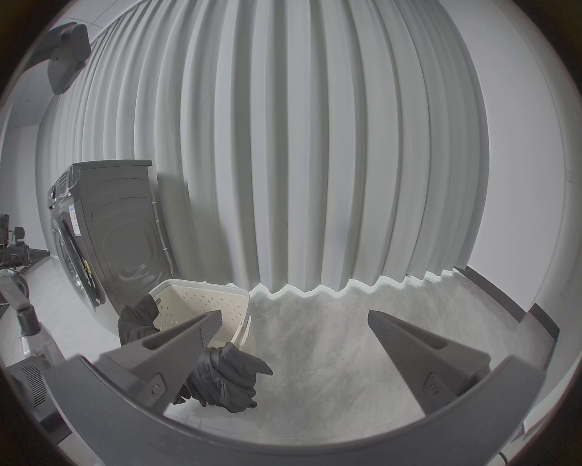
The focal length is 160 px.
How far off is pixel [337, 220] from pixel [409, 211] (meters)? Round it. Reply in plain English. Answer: Looks like 0.46 m.
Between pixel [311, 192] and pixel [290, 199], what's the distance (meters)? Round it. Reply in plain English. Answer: ~0.12 m
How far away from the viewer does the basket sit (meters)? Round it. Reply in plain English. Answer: 0.53 m from the camera.
